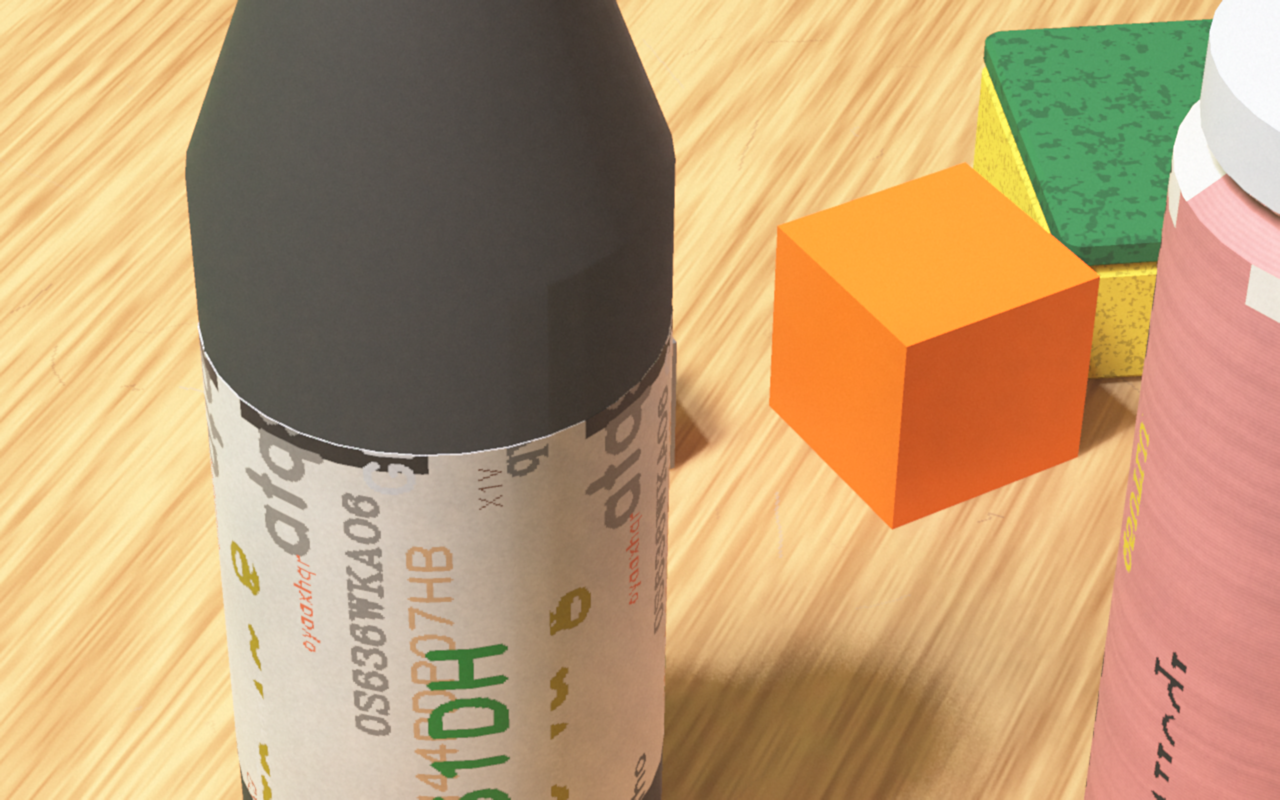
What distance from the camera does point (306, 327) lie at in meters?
0.374

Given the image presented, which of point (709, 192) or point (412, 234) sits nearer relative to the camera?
point (412, 234)

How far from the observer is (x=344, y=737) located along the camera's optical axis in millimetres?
415

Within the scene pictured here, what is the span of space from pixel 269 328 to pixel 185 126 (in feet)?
0.901

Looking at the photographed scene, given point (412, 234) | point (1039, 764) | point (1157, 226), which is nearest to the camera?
point (412, 234)

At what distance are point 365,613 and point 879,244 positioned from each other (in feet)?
0.571

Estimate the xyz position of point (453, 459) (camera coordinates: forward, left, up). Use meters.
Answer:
(0.383, 0.022, -0.007)

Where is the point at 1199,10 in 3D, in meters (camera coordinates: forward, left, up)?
(0.684, -0.120, 0.083)

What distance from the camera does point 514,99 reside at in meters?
0.363

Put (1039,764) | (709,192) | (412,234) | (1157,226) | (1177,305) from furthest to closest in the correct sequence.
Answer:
(709,192) > (1157,226) > (1039,764) > (1177,305) > (412,234)

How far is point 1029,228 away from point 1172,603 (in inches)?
5.17

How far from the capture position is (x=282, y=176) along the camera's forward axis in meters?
0.368

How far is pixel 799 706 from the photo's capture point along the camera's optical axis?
51.5 cm

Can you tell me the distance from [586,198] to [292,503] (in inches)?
2.20

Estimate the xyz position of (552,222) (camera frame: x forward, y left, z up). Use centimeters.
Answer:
(37.0, 1.0, 2.1)

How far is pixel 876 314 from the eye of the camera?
531 mm

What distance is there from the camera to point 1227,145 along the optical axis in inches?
15.55

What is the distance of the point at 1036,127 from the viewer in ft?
1.932

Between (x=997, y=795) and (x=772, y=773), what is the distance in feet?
0.116

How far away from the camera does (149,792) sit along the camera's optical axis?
1.633 ft

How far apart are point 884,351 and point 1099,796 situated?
94mm

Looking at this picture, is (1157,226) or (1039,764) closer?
(1039,764)
